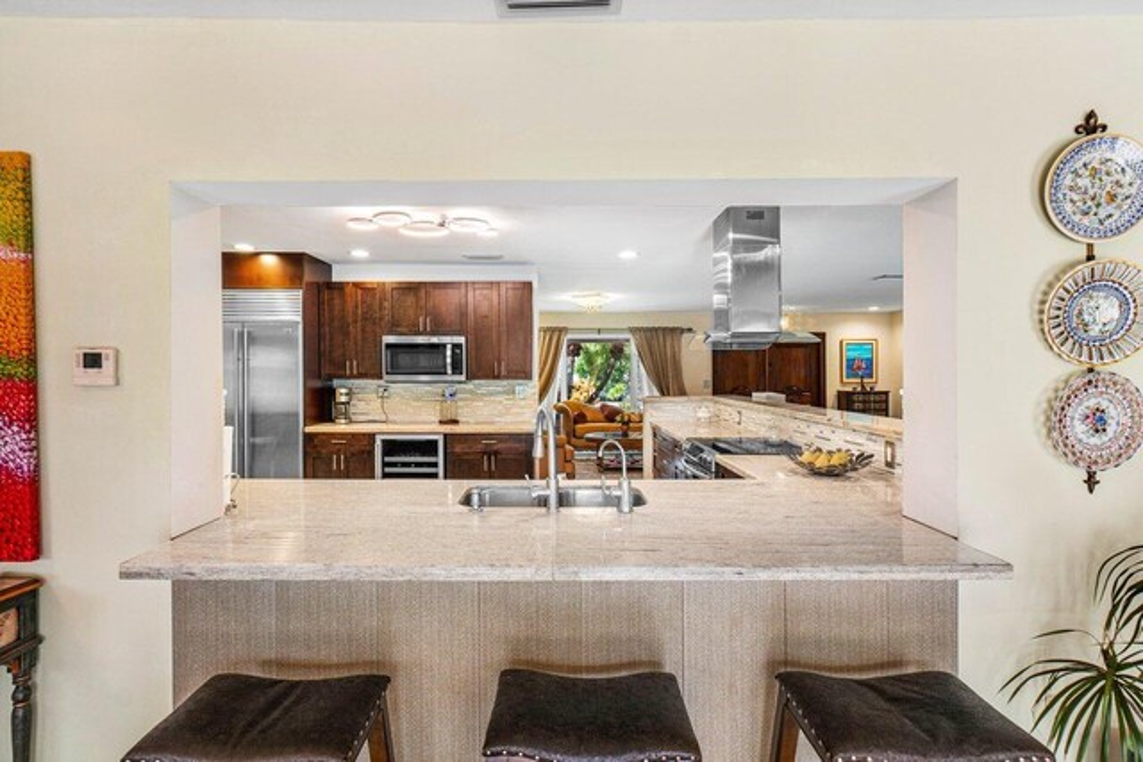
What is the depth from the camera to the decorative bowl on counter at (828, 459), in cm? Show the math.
Edge pixels: (791, 459), (870, 464)
Physical size across the line of sight: about 34.7 cm
Apparent size = sqrt((870 - 791)^2 + (464 - 459)^2) = 79 px
Focal length: about 610 px
Distance from the camera = focal length * physical size / apparent size = 610 * 34.7 / 79 = 267.9 cm
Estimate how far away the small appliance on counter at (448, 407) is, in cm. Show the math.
Edge pixels: (448, 385), (448, 424)
Physical size across the line of sight: about 35.9 cm
Apparent size = 424 - 385 = 39 px
Distance from the camera = focal length * physical size / apparent size = 610 * 35.9 / 39 = 561.5 cm
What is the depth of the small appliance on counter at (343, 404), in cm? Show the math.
Edge pixels: (343, 386), (342, 423)
Physical size across the line of sight: about 33.7 cm
Apparent size = sqrt((343 - 342)^2 + (423 - 386)^2) = 37 px
Distance from the camera = focal length * physical size / apparent size = 610 * 33.7 / 37 = 555.6 cm
